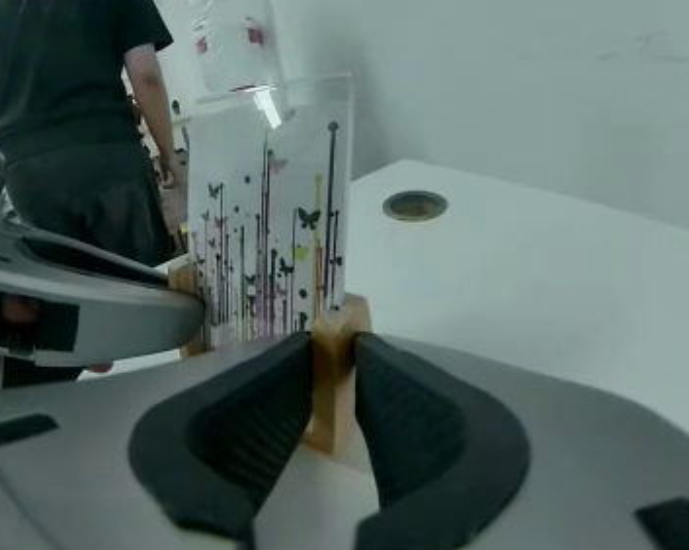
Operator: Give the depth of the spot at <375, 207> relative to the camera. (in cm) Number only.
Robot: 31.1
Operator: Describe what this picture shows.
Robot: Gripper jaws hold a wooden piece at the edge of a clear panel decorated with butterflies and thin vertical lines, on a white table with a person in dark clothes standing behind.
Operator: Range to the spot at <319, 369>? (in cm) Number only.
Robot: 12.0
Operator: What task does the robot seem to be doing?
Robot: Gripping a wooden stand or frame
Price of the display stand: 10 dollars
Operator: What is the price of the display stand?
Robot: 10 dollars
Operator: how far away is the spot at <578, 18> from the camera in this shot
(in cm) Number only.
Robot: 24.8
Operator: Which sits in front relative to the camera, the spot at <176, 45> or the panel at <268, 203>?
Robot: panel at <268, 203>
